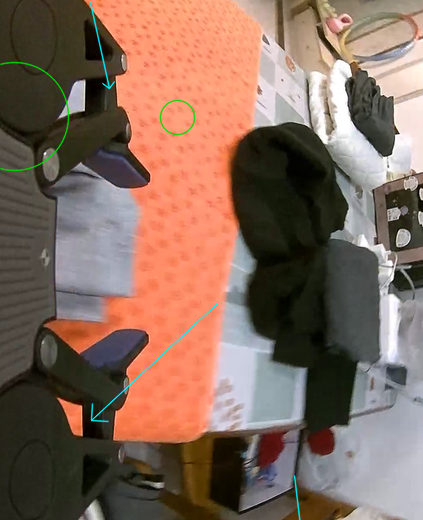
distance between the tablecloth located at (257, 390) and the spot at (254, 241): 7.6in
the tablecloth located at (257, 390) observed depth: 15.1in
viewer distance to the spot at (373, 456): 29.7in
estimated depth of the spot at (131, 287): 10.1in
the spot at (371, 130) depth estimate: 22.6in
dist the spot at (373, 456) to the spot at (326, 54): 118.1in
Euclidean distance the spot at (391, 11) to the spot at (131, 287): 148.9in
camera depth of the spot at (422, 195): 28.2in
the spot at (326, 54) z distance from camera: 91.6in
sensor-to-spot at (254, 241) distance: 15.8in
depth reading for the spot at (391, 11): 84.7in
